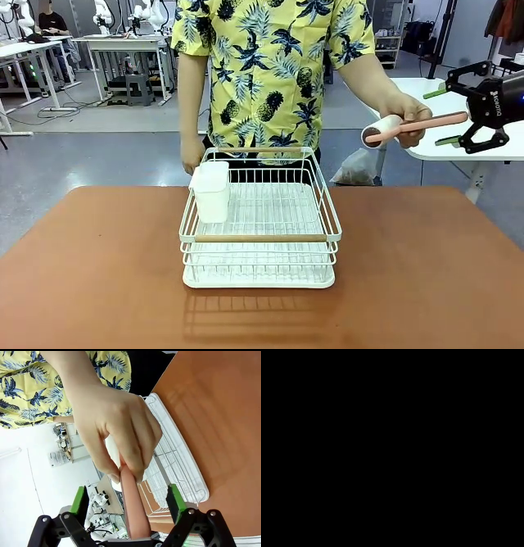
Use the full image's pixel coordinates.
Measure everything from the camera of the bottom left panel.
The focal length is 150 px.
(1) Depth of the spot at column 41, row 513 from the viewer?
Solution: Roughly 364.8 cm
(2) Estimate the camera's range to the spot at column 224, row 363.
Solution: Roughly 25.8 cm
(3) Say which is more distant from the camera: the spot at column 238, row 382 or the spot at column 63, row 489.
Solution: The spot at column 63, row 489
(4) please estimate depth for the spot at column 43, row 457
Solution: Roughly 427.2 cm
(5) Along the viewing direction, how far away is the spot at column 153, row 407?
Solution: Roughly 51.7 cm
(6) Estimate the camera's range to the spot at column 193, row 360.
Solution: Roughly 33.0 cm
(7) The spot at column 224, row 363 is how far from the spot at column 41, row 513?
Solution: Roughly 494.3 cm
